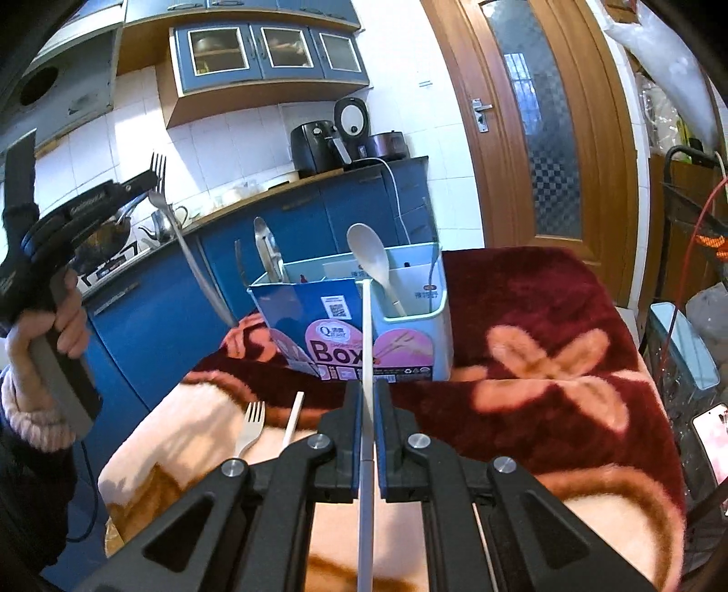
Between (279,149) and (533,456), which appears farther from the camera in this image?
(279,149)

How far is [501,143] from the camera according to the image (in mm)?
1026

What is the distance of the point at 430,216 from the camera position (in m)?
1.487

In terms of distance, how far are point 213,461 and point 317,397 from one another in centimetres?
12.6

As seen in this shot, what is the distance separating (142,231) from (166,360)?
631 mm

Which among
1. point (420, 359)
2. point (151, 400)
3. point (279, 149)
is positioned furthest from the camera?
point (279, 149)

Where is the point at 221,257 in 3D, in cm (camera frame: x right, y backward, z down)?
(-40.9, -70.9, -16.9)

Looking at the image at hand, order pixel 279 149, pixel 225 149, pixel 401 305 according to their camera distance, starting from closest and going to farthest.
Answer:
pixel 401 305 → pixel 225 149 → pixel 279 149

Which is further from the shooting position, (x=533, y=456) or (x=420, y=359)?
(x=420, y=359)

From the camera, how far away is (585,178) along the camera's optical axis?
0.851m

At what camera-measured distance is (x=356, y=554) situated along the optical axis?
12.5cm

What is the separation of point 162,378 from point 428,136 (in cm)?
159.8

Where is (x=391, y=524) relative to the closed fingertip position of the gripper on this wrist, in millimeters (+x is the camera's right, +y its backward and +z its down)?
(16, -11, 95)

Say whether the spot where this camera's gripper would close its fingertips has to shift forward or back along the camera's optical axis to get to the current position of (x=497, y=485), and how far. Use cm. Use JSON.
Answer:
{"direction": "back", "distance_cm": 7.2}

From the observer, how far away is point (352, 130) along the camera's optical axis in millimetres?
1334

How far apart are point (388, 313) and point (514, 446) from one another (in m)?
0.168

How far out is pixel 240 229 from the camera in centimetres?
73.3

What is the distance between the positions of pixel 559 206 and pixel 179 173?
1.751 metres

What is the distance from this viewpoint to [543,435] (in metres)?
0.159

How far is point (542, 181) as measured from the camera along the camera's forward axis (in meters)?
1.011

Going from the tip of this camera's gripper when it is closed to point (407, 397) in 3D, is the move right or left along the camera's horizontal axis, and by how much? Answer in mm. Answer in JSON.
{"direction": "right", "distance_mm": 36}

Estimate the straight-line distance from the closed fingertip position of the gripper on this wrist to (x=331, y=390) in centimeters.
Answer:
14.4

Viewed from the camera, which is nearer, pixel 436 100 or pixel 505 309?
pixel 505 309

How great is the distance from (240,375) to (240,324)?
15.3cm

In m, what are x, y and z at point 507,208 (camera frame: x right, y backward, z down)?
(0.719, -1.204, -0.543)

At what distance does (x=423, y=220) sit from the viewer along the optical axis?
1436mm

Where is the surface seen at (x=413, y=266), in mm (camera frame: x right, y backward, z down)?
(44, -251, -46)
